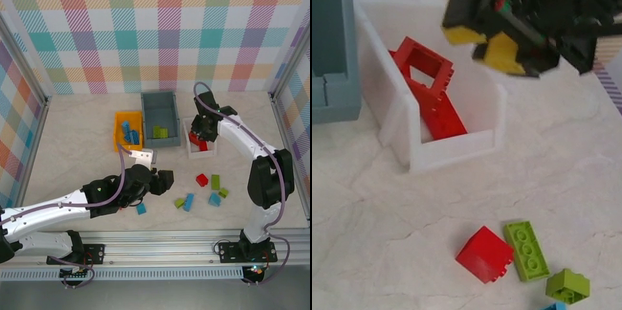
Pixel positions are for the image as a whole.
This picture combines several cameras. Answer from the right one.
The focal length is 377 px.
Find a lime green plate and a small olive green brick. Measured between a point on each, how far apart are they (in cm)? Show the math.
Lime green plate: at (525, 249), depth ≈ 39.9 cm
Small olive green brick: at (566, 285), depth ≈ 36.9 cm
Offset across the image ≈ 4.9 cm
Depth offset = 39.9 - 36.9 = 3.0 cm
Distance = √(offset across the image² + depth offset²) = √(4.9² + 3.0²) = 5.7 cm
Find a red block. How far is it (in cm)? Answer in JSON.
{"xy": [484, 254], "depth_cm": 35.1}
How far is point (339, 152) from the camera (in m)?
0.363
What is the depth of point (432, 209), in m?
0.380
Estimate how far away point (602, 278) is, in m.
0.439
